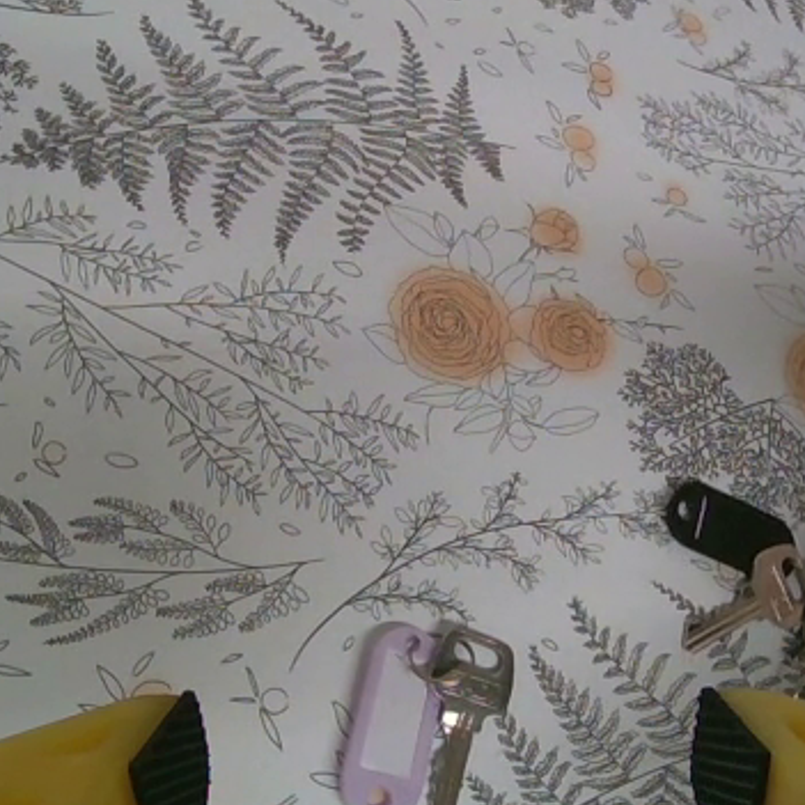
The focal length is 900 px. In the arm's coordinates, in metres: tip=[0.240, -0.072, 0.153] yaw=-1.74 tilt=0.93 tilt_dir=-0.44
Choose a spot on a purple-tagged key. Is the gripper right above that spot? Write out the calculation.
Purple-tagged key: at (386, 725)
Where the gripper would land: (254, 781)
Error right in the picture ≈ 0.032 m
Error up in the picture ≈ 0.014 m
Picture right, in the arm's axes = (cos(yaw), sin(yaw)) = (cos(-1.74), sin(-1.74)) = (-0.168, -0.986)
Picture up, in the arm's axes = (-sin(yaw), cos(yaw)) = (0.986, -0.168)
Move = error right × picture right + error up × picture up = 0.032 × (-0.168, -0.986) + 0.014 × (0.986, -0.168) = (0.008, -0.034) m
Target = tip + move = (0.240, -0.072) + (0.008, -0.034) = (0.248, -0.106) m
Length of the move = √(0.008² + (-0.034)²) = 0.035 m
Lined up (within 0.02 m)? 0.035 ≥ 0.02, so no
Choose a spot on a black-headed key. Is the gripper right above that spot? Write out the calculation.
Black-headed key: at (730, 524)
Where the gripper would land: (254, 781)
Error right in the picture ≈ 0.143 m
Error up in the picture ≈ 0.076 m
Picture right, in the arm's axes = (cos(yaw), sin(yaw)) = (cos(-1.74), sin(-1.74)) = (-0.168, -0.986)
Picture up, in the arm's axes = (-sin(yaw), cos(yaw)) = (0.986, -0.168)
Move = error right × picture right + error up × picture up = 0.143 × (-0.168, -0.986) + 0.076 × (0.986, -0.168) = (0.051, -0.154) m
Target = tip + move = (0.240, -0.072) + (0.051, -0.154) = (0.291, -0.226) m
Length of the move = √(0.051² + (-0.154)²) = 0.162 m
Lined up (within 0.02 m)? 0.162 ≥ 0.02, so no
